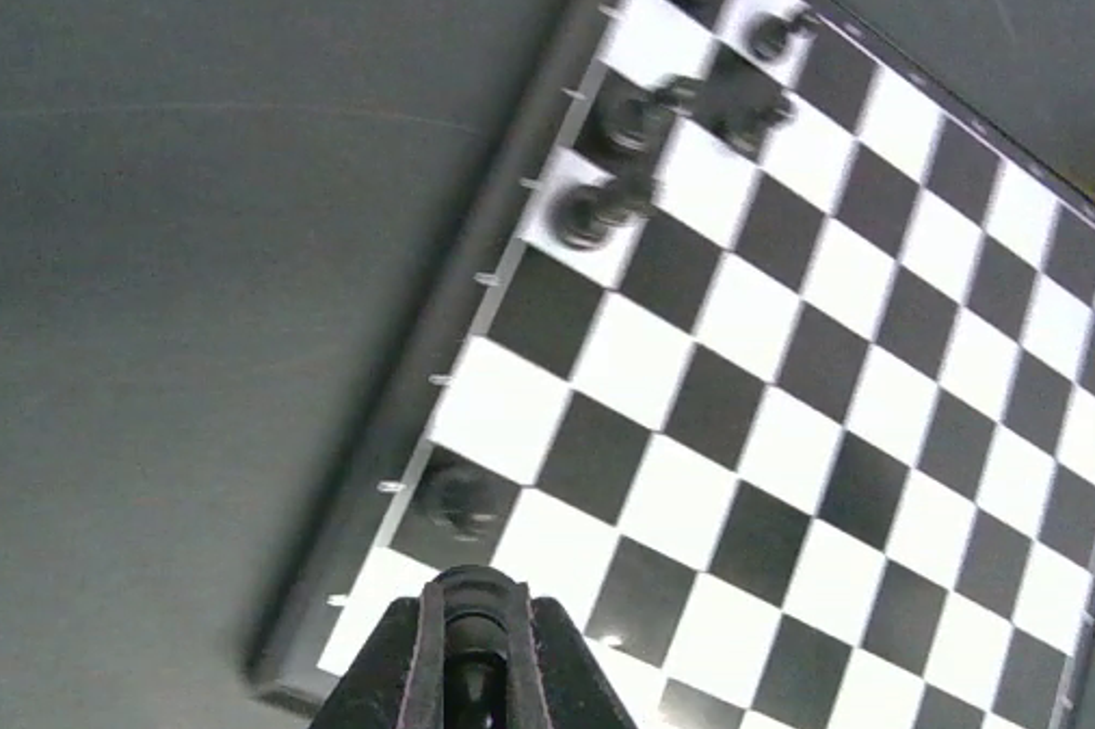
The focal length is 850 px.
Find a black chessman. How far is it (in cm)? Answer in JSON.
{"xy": [769, 37], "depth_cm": 27.5}
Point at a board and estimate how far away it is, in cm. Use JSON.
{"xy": [803, 433], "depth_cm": 27.1}
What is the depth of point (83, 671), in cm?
20.8
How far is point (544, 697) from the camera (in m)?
0.067
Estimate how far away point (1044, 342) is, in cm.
31.3
